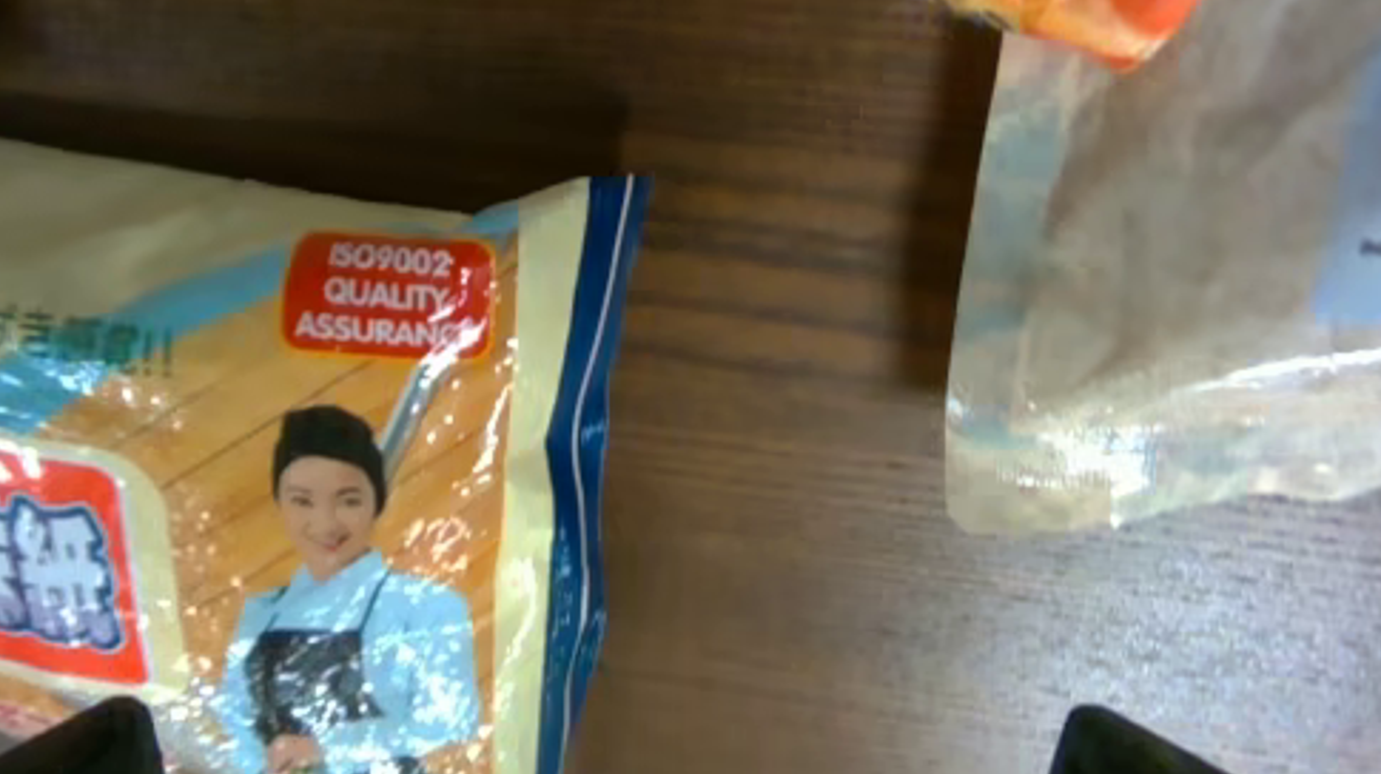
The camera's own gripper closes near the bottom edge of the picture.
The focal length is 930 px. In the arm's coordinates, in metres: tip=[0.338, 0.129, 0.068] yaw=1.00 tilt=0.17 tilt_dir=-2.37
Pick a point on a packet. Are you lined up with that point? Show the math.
Packet: at (149, 425)
Spot straight below the gripper: (673, 448)
Offset right in the picture ≈ -0.075 m
Offset up in the picture ≈ 0.015 m
Picture right, in the arm's axes = (cos(yaw), sin(yaw)) = (cos(1.00), sin(1.00)) = (0.540, 0.841)
Picture up, in the arm's axes = (-sin(yaw), cos(yaw)) = (-0.841, 0.540)
Move = offset right * picture right + offset up * picture up = -0.075 * (0.540, 0.841) + 0.015 * (-0.841, 0.540) = (-0.053, -0.055) m
Goal = tip + move = (0.338, 0.129) + (-0.053, -0.055) = (0.285, 0.074) m
Length of the move = sqrt((-0.053)^2 + (-0.055)^2) = 0.076 m
Lined up (within 0.02 m)? 0.076 >= 0.02, so no
